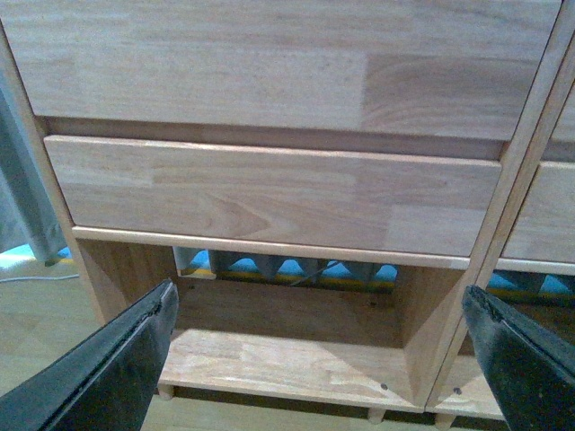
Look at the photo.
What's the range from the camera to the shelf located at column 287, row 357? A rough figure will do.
about 77cm
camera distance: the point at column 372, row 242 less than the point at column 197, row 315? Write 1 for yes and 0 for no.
1
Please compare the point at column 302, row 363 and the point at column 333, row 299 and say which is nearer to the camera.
the point at column 302, row 363
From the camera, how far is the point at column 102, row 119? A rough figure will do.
about 43cm
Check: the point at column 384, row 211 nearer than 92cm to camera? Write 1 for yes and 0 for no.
1
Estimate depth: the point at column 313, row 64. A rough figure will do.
about 36cm
